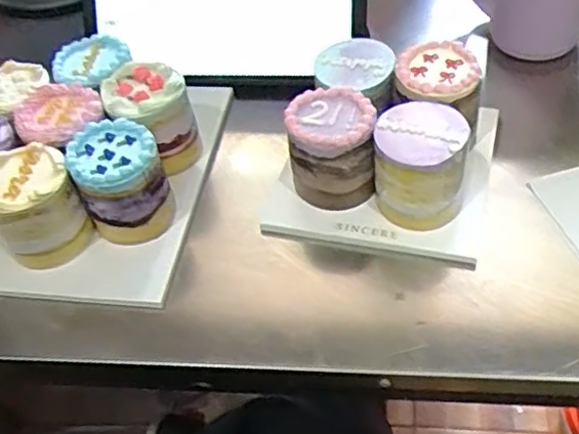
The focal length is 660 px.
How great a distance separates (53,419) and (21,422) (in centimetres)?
6.1

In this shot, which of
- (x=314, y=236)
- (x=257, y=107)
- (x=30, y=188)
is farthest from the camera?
(x=257, y=107)

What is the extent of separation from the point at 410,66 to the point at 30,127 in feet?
0.86

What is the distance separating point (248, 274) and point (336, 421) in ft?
0.57

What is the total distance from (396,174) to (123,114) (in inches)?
7.43

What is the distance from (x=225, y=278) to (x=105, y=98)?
231 millimetres

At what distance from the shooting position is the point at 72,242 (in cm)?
45.0

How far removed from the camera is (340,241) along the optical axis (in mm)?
445

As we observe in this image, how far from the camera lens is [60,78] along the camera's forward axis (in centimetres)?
48.1

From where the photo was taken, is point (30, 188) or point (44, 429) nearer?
point (30, 188)

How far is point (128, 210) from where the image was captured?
1.415ft

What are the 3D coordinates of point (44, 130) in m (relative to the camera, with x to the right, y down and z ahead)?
(-0.164, -0.058, 0.444)

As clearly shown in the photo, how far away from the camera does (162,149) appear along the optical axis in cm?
46.8

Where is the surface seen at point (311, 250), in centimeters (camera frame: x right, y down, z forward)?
(1.6, 2.5, 49.3)

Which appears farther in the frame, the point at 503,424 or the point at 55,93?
the point at 503,424

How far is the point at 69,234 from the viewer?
45.0 centimetres

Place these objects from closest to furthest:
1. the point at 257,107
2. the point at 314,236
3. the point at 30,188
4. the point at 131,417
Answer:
1. the point at 30,188
2. the point at 314,236
3. the point at 257,107
4. the point at 131,417

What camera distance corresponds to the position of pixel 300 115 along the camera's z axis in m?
0.43

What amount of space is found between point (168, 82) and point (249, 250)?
0.631 ft

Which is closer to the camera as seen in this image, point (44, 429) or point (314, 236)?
point (314, 236)

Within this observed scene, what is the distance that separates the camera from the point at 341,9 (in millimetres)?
770

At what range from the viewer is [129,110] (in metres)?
0.45

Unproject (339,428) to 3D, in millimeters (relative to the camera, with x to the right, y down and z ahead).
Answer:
(39, 164, 508)
